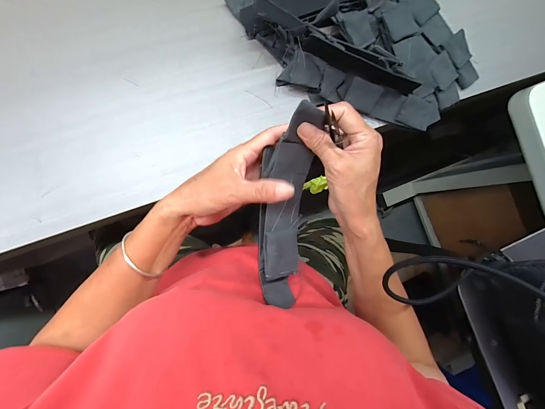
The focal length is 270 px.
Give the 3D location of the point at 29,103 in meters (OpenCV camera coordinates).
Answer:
(-0.354, -0.147, 0.396)

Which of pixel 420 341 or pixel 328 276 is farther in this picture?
pixel 328 276

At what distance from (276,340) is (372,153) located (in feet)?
0.62

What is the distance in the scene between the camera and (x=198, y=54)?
0.43 metres

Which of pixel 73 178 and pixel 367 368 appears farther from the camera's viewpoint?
pixel 73 178

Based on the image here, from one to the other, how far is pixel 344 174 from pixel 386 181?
124.6 centimetres

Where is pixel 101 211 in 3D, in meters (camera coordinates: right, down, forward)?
(-0.253, 0.011, 0.402)

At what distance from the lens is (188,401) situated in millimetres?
168

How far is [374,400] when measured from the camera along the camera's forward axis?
0.645 ft

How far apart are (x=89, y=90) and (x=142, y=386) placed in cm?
42.0

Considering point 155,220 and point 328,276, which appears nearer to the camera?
point 155,220

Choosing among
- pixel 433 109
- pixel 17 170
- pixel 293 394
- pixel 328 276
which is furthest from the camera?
pixel 328 276

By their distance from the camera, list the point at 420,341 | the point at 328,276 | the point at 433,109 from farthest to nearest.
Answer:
the point at 328,276 → the point at 433,109 → the point at 420,341

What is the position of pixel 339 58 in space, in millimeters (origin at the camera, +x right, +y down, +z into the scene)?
(113, -246, 455)

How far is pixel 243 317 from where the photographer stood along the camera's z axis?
0.23 meters

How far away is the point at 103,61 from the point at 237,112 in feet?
0.70

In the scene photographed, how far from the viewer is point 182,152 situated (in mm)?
423

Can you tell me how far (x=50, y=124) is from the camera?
0.40m

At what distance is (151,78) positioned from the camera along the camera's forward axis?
0.42m

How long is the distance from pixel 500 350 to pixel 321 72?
461 mm

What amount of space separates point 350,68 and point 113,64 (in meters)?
0.38

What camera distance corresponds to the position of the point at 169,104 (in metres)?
0.43

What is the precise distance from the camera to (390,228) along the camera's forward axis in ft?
4.31
